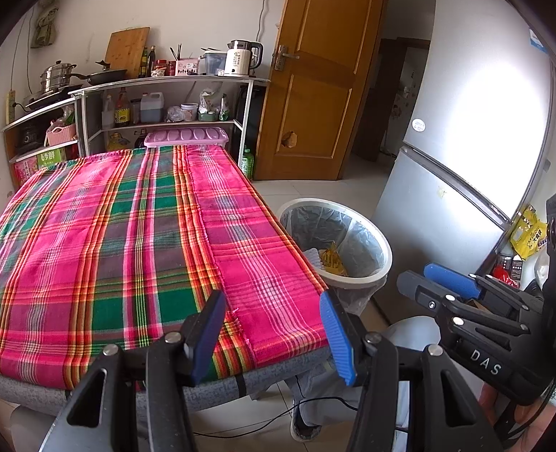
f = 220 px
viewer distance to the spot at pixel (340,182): 1.911 metres
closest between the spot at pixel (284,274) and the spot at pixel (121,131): the spot at pixel (284,274)
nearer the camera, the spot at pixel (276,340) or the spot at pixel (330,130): the spot at pixel (276,340)
